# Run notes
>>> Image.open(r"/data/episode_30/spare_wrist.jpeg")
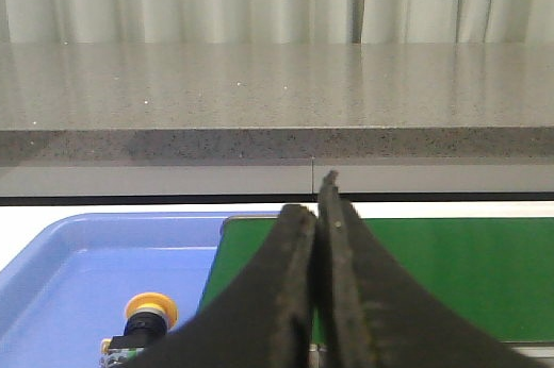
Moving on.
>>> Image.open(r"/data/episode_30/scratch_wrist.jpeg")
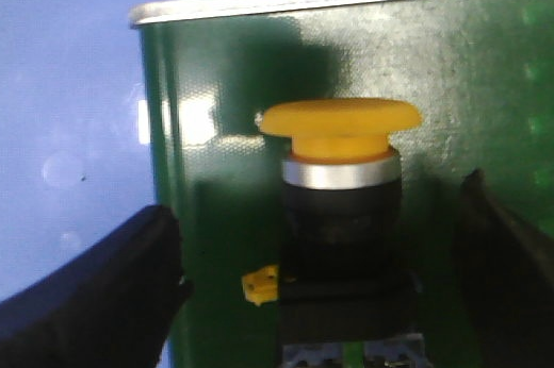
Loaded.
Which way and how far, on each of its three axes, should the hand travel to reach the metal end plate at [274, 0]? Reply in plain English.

To get to the metal end plate at [274, 0]: 10 mm left, 53 mm up and 36 mm forward.

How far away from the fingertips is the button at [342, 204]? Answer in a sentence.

I'd put it at 18 mm.

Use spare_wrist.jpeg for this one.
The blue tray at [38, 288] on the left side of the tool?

yes

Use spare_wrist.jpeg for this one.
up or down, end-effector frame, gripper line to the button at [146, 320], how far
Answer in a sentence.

The button at [146, 320] is 193 mm down.

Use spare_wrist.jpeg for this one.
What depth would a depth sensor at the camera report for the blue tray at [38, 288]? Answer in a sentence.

The blue tray at [38, 288] sits about 447 mm away.

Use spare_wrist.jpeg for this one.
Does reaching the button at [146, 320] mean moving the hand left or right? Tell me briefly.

Left!

